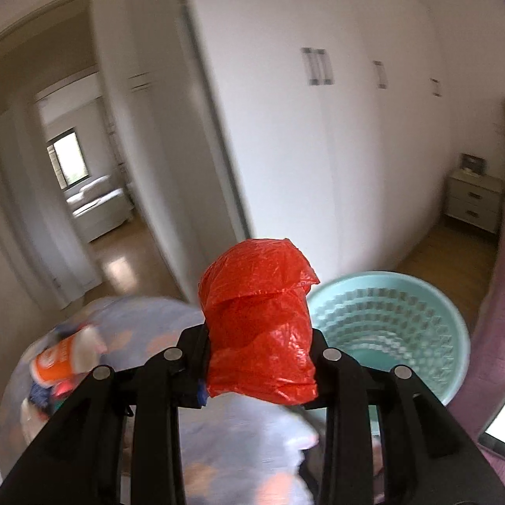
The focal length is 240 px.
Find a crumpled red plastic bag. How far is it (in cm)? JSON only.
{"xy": [260, 322], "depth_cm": 7.9}
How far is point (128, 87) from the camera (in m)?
0.749
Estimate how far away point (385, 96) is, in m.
0.753
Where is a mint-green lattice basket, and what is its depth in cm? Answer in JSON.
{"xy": [386, 330], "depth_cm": 40.2}
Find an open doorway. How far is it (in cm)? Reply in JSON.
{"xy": [70, 174], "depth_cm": 373.5}
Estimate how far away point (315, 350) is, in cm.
8.3
